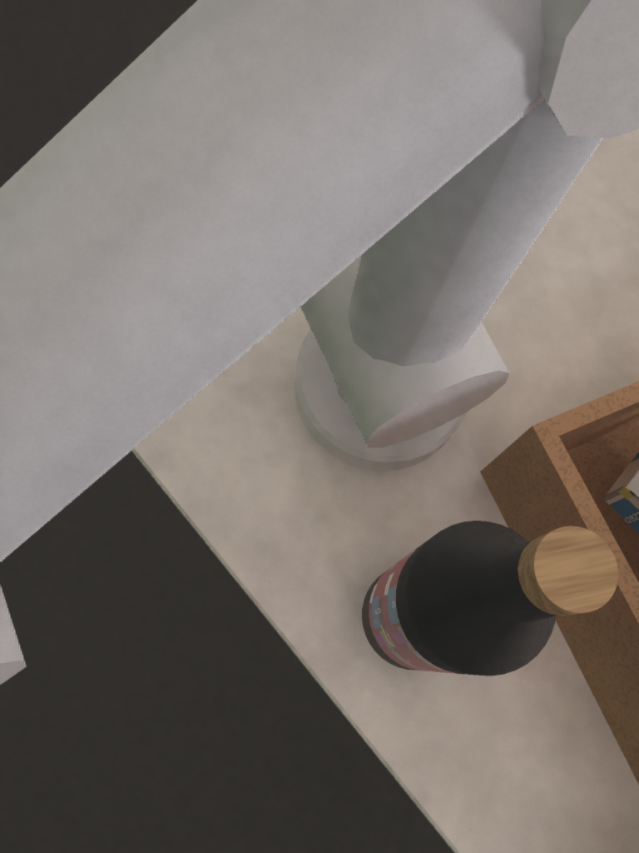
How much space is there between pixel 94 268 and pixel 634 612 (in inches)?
15.00

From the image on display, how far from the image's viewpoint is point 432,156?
18.9cm

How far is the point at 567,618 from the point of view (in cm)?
52.2

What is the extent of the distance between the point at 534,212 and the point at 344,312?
0.593 ft

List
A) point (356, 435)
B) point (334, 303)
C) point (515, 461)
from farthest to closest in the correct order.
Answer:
point (356, 435)
point (515, 461)
point (334, 303)

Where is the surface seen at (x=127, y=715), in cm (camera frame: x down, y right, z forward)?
(54.7, -36.3, 136.4)

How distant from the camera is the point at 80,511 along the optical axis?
4.841 ft

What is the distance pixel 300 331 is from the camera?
603 millimetres

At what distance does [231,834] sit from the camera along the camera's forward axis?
131.6 centimetres

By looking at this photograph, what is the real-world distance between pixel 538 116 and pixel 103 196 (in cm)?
14.8

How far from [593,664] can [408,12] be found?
46.6 centimetres

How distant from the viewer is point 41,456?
197 millimetres

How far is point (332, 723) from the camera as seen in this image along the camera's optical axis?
1385 mm

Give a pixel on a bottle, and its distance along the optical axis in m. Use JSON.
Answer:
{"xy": [484, 596], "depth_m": 0.308}

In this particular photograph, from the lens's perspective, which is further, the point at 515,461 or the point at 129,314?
the point at 515,461

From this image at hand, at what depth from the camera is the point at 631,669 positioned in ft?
1.502

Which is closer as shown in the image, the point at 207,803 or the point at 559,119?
the point at 559,119

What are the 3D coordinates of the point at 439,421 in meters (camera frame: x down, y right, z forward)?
(-0.003, 0.086, 0.518)
